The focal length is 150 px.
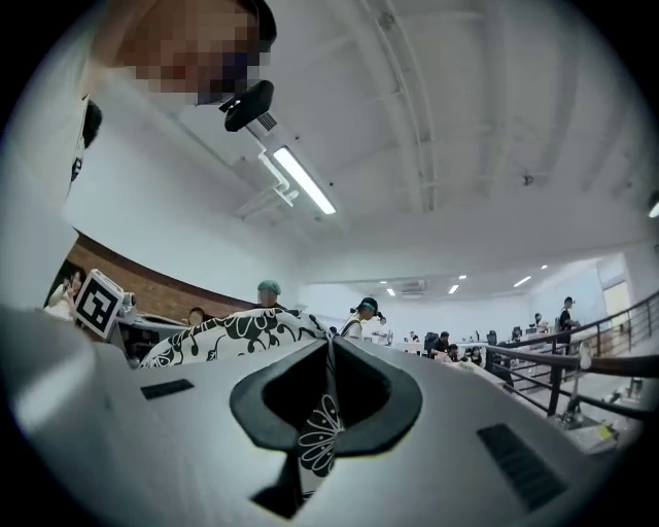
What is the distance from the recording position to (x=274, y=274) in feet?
10.18

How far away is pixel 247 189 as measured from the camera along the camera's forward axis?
2.35 m

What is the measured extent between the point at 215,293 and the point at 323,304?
289.5 cm

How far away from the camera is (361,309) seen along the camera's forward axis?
1.53 m

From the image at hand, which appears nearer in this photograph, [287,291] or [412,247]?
[412,247]

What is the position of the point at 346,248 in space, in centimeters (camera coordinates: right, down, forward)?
(31.5, -29.2, 328.8)

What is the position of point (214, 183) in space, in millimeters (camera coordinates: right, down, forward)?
(-1963, -1320, 2088)

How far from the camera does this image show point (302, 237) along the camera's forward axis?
3.65 meters

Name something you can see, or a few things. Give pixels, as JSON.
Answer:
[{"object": "printed fabric", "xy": [318, 436]}]

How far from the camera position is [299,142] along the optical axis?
180.9 cm

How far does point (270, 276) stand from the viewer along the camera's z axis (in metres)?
3.02

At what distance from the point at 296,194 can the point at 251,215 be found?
994 millimetres

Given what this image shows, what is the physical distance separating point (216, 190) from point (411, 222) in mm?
3517

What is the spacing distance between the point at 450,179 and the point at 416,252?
136.5cm

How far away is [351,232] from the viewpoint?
3.34 meters

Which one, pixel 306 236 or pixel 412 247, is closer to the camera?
pixel 412 247

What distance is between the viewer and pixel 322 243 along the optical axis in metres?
3.66
